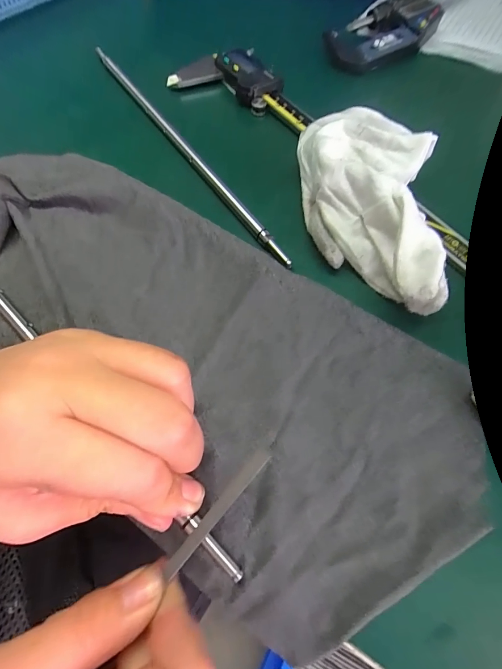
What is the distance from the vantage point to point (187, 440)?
110 millimetres

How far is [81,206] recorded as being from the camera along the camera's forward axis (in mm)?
210

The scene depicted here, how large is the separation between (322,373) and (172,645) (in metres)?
0.115

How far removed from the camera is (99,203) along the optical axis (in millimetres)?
206

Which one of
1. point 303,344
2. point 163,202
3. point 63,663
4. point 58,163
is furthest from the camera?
point 58,163

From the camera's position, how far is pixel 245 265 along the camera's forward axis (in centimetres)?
18.4

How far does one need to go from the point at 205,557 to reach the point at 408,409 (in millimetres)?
105

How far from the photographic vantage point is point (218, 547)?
12.9 centimetres

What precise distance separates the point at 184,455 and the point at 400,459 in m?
0.091

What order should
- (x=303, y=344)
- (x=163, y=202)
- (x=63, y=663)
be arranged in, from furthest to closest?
(x=163, y=202)
(x=303, y=344)
(x=63, y=663)

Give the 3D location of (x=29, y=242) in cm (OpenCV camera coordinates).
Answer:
(-12.4, -5.1, 19.2)

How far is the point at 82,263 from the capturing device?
0.195 meters

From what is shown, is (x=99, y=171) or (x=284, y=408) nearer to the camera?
(x=284, y=408)

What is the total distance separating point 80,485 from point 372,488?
108 mm

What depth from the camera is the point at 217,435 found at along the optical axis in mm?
149

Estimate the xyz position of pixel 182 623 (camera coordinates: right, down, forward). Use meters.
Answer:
(-0.024, 0.102, 0.121)

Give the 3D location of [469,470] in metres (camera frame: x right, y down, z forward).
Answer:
(0.091, 0.057, 0.143)

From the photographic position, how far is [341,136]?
207 millimetres

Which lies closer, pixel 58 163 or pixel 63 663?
pixel 63 663

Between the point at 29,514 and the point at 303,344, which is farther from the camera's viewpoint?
the point at 303,344

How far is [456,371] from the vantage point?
159 mm

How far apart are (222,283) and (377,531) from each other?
13.2cm

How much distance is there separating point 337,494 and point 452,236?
0.509 feet
